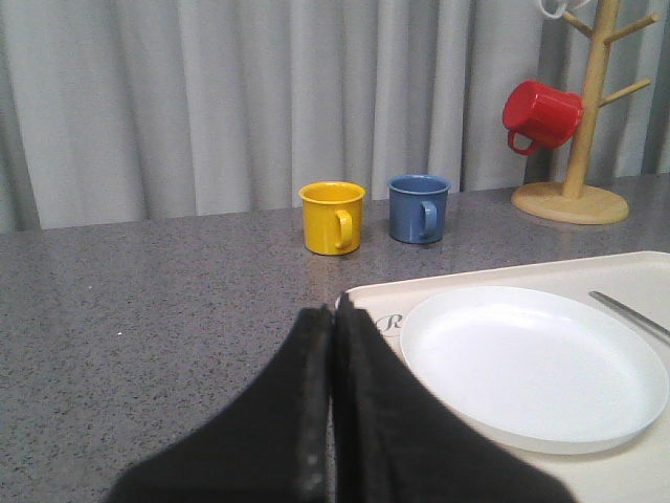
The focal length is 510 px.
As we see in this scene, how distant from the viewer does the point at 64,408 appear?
1.192ft

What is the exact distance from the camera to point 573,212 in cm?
69.3

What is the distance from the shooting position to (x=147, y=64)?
665 millimetres

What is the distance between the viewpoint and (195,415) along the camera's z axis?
1.164 ft

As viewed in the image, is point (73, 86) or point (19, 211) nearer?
point (73, 86)

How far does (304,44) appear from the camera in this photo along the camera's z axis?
68.2 centimetres

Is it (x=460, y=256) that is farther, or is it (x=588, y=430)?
(x=460, y=256)

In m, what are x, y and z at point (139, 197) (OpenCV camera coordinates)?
(-0.270, -0.042, 0.710)

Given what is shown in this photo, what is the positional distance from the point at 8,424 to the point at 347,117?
1.813ft

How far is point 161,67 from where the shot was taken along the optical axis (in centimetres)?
66.9

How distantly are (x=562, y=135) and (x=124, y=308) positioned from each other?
55.2cm

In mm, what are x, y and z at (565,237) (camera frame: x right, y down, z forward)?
(286, 11, 642)

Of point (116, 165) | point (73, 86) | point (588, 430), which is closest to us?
point (588, 430)

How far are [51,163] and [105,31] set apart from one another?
0.592 ft

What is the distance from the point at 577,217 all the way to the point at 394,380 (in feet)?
2.203

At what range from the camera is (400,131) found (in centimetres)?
74.8

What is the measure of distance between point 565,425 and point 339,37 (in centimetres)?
55.6

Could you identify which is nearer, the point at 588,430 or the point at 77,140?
the point at 588,430

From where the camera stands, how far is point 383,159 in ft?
2.486

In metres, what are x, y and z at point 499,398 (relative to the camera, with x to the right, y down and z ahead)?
(0.116, 0.120, 0.365)

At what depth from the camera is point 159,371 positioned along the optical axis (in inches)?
15.77

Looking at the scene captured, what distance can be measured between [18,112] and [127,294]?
0.992ft

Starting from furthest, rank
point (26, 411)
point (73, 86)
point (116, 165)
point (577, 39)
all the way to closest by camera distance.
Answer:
point (577, 39) > point (116, 165) > point (73, 86) > point (26, 411)
